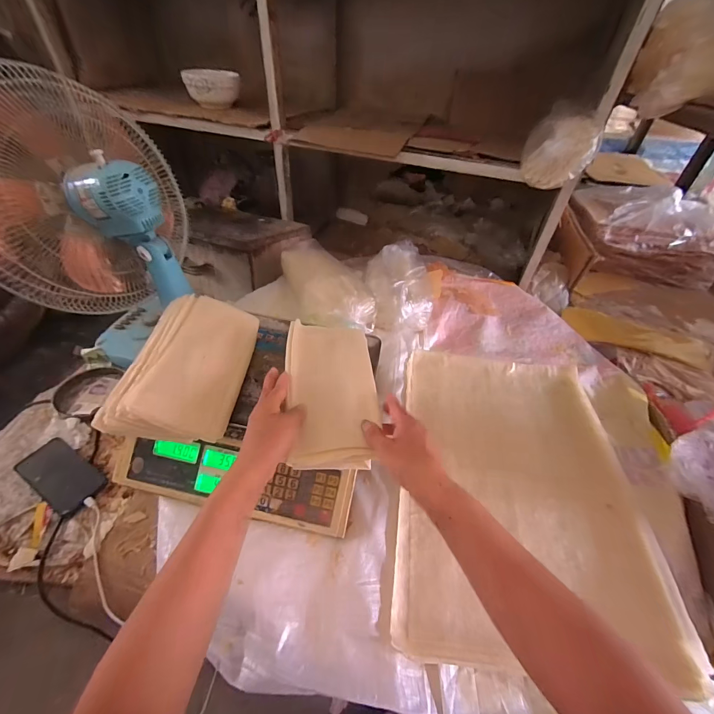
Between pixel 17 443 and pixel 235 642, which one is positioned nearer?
pixel 235 642

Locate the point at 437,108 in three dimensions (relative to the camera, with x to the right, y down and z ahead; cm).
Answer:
(25.1, -77.1, 104.1)

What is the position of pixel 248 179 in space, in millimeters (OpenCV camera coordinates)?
(-456, -746, 1408)

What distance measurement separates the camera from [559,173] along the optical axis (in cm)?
66.7

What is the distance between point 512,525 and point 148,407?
1.643 feet

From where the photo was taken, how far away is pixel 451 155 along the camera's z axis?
0.795 metres

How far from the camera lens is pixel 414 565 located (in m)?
0.439

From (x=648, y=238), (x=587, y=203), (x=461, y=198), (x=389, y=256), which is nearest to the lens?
(x=389, y=256)

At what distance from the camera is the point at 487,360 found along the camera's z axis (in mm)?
694

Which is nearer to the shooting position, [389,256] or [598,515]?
[598,515]

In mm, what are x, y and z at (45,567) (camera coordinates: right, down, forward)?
(-463, 314, 499)

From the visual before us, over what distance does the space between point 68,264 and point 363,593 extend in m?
0.760

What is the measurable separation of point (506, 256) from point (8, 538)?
4.588ft

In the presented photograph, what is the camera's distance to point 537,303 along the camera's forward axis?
0.858 metres

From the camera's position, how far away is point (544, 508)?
489 mm

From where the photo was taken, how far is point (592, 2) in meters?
0.790

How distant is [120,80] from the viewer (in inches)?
47.07

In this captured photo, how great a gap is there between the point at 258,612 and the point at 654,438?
680 millimetres

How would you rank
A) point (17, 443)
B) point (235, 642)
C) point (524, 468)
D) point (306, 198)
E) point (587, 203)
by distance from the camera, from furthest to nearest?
point (306, 198) > point (587, 203) > point (17, 443) > point (524, 468) > point (235, 642)

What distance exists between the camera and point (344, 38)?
1011mm

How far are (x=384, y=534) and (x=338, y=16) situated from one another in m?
1.347

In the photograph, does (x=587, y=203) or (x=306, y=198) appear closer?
(x=587, y=203)

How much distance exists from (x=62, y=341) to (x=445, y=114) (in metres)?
1.713
